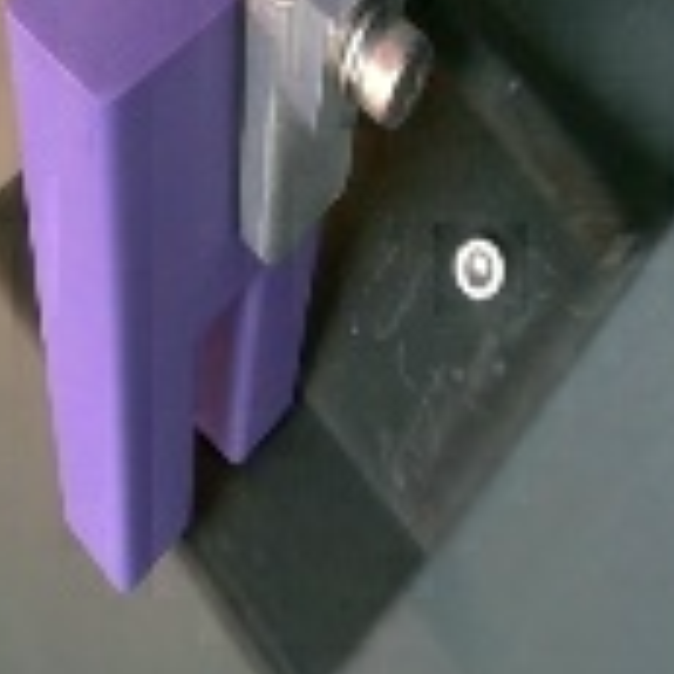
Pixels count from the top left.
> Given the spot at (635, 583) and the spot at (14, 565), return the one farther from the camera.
spot at (14, 565)
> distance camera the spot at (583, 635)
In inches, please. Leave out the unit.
8.0
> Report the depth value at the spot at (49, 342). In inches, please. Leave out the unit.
5.9
